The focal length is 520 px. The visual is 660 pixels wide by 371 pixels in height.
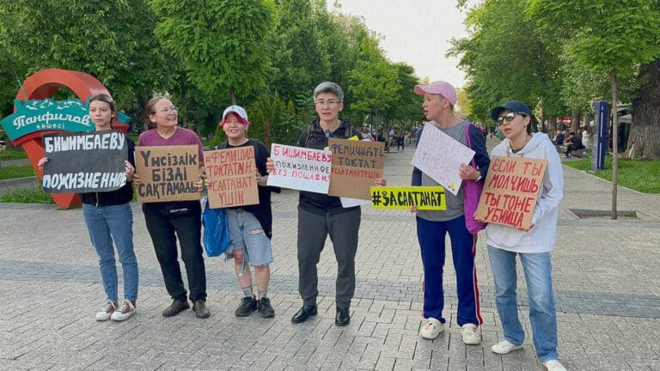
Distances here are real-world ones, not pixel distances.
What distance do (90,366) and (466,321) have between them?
2909 mm

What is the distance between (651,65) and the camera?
814 inches

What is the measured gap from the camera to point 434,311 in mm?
4344

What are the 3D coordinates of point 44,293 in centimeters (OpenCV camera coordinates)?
(-309, 117, 567)

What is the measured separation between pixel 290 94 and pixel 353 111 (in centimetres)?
707

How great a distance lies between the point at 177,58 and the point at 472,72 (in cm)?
2814

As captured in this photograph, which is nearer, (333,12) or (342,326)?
(342,326)

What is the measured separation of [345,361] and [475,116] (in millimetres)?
73259

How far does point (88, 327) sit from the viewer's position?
468cm

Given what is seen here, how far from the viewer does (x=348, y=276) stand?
4586mm

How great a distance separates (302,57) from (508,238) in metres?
26.9

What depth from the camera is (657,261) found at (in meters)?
6.72

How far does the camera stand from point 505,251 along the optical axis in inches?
152

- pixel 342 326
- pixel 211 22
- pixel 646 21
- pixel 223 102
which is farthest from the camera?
pixel 223 102

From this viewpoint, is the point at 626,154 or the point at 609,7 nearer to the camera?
the point at 609,7

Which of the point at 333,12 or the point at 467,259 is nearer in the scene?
the point at 467,259

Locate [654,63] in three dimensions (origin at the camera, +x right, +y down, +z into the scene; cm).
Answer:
(1274, -481, 2058)

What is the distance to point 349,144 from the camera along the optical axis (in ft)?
14.6

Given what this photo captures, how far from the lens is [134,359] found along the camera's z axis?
400 centimetres

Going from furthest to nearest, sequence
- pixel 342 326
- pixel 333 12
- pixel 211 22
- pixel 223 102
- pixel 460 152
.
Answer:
pixel 333 12 > pixel 223 102 > pixel 211 22 > pixel 342 326 > pixel 460 152

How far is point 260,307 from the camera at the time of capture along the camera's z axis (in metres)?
4.90

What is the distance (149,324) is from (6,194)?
1153 centimetres

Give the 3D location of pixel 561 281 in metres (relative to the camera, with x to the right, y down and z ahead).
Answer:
(2.63, 1.09, 5.95)
